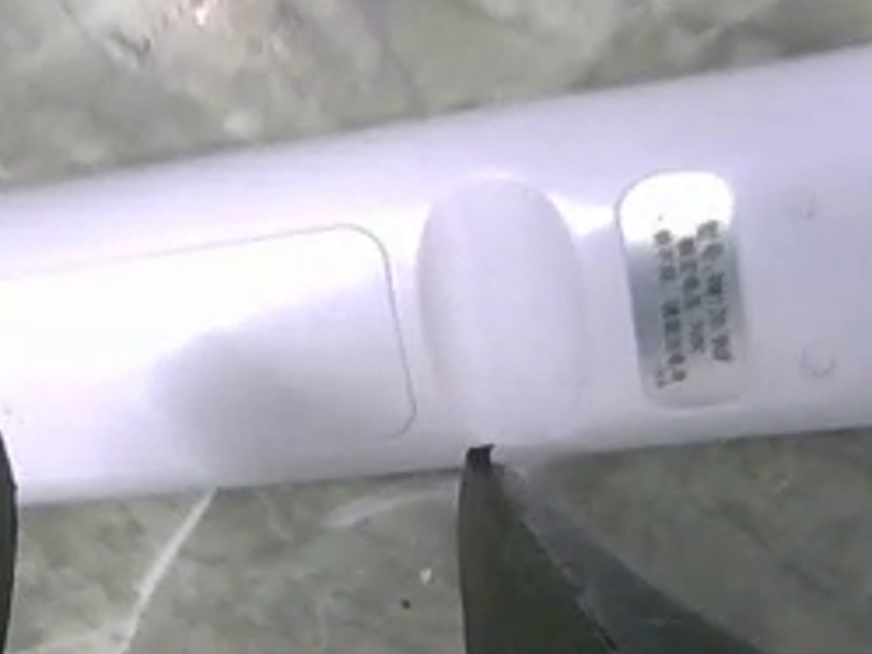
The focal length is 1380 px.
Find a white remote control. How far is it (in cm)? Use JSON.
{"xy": [737, 253], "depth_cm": 15.3}
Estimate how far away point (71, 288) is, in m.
0.18
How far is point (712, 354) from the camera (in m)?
0.16
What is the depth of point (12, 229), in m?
0.18
